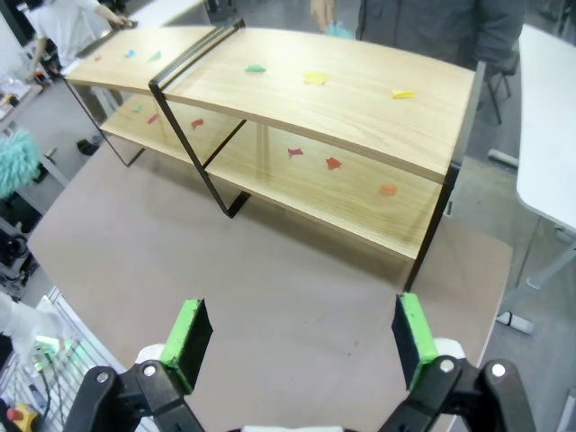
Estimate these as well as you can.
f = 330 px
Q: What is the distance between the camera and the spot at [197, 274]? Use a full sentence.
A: The spot at [197, 274] appears at a camera distance of 65.0 cm.
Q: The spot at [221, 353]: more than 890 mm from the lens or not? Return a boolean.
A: false
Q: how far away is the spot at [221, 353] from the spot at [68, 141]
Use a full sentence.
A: As the crow flies, the spot at [68, 141] to the spot at [221, 353] is 323.0 cm.
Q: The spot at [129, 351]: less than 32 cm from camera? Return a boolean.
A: false
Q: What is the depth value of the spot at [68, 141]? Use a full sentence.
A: The spot at [68, 141] appears at a camera distance of 273.2 cm.
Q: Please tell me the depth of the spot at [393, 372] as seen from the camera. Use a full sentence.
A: Measured from the camera, the spot at [393, 372] is 48.9 cm away.
